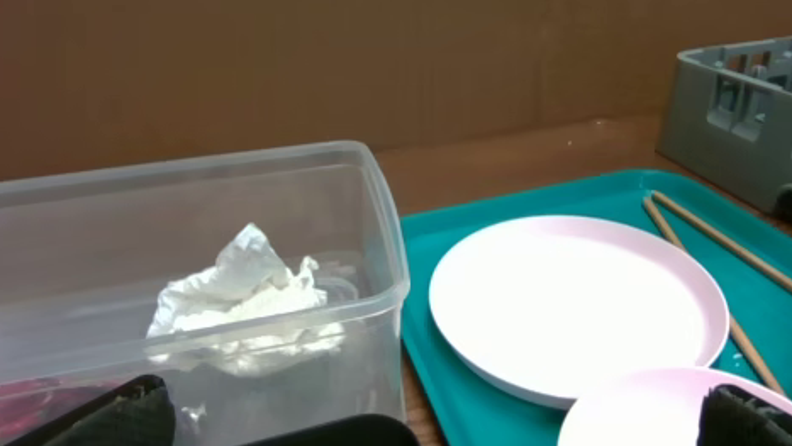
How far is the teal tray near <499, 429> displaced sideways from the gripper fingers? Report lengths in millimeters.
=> Right 32 millimeters.
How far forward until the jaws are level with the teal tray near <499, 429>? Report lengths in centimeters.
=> Around 13.9 centimeters.
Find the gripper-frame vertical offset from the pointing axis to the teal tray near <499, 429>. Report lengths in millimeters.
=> Down 158 millimeters.
